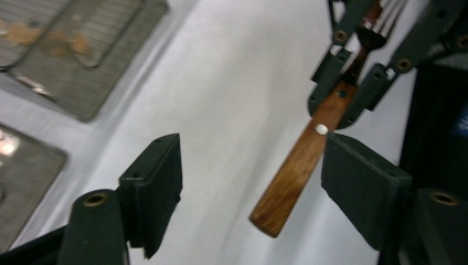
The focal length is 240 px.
Q1. From this vantage point, how far off is the riveted wooden handle? No need to be exact. Tell me briefly.
A1. Close to 10 centimetres.

